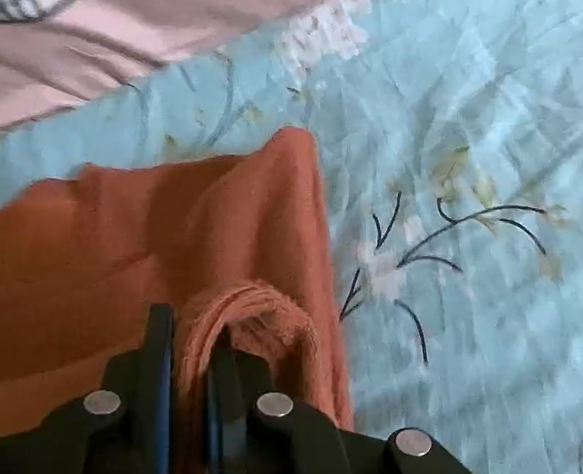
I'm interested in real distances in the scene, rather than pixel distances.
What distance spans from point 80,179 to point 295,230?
0.616ft

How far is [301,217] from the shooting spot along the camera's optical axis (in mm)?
191

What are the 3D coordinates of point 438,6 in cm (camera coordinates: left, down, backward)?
(-9.6, -13.4, -23.9)

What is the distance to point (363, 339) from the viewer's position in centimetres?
18.1

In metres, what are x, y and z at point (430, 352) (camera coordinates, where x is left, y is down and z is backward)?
(-0.055, 0.045, -0.167)

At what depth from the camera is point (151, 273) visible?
9.28 inches

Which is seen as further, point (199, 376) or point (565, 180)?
point (565, 180)

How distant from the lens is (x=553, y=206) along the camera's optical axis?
16.7 centimetres

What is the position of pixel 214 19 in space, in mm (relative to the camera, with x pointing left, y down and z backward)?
(50, -155, -293)

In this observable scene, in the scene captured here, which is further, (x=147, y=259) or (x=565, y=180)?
(x=147, y=259)

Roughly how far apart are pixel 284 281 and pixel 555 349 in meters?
0.114

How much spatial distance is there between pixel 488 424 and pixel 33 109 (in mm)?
411

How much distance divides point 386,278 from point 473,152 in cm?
7.0

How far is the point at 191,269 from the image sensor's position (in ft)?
0.698

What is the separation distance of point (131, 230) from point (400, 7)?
215mm

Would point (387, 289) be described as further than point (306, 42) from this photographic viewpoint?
No

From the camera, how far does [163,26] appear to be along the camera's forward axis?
297mm

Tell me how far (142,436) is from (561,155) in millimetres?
193

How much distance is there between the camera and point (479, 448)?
0.143 metres

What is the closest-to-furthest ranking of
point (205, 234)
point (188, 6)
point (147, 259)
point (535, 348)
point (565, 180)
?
point (535, 348) → point (565, 180) → point (205, 234) → point (147, 259) → point (188, 6)

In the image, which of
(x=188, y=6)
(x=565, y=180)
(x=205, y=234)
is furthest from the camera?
(x=188, y=6)

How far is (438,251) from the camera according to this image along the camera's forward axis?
0.180 meters

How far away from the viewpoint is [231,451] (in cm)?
7.3
